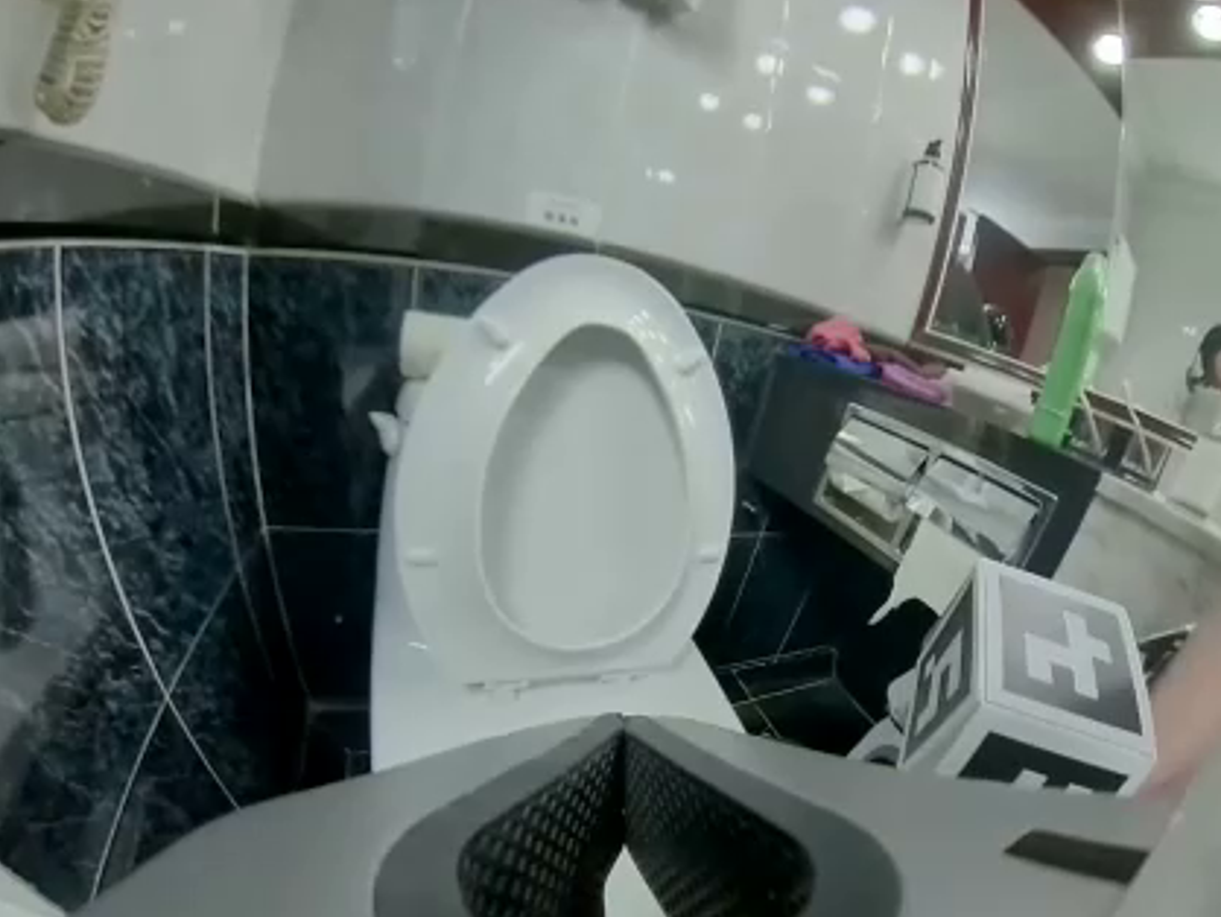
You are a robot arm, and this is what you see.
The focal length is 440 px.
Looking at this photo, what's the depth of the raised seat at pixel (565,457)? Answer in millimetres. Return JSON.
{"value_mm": 455}
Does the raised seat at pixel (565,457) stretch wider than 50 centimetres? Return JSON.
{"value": false}
